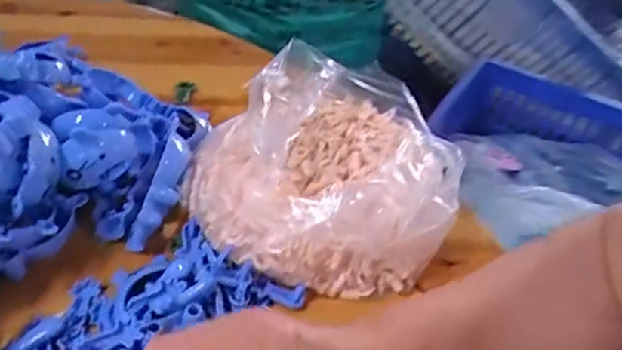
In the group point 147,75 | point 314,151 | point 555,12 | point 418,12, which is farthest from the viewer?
point 418,12

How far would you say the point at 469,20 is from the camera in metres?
1.383

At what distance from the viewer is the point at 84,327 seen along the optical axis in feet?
1.229

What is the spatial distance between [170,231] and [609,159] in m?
1.164

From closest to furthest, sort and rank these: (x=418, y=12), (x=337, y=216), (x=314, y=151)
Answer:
(x=337, y=216), (x=314, y=151), (x=418, y=12)

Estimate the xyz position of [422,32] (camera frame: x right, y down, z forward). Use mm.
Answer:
(288, -370, 1527)

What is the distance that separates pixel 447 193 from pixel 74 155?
0.263m

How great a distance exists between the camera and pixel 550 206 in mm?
1090

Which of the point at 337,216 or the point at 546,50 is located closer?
the point at 337,216

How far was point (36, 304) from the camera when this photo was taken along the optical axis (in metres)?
0.398

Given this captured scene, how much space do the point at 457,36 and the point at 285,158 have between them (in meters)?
1.092

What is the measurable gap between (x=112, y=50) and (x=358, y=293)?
408 mm

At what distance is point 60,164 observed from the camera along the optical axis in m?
0.393

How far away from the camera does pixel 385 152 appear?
1.575 ft

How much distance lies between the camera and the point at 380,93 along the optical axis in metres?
0.514

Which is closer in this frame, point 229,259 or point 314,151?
point 229,259

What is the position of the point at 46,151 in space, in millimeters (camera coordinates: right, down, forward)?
(-173, -16, 385)

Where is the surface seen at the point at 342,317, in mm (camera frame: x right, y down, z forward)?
(22, 100, 413)

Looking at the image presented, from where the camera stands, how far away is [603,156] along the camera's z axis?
1321 mm

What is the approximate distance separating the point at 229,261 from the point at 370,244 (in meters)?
0.096

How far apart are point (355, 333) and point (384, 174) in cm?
14.1

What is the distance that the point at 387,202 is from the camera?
40.0 centimetres

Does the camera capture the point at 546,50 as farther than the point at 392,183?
Yes
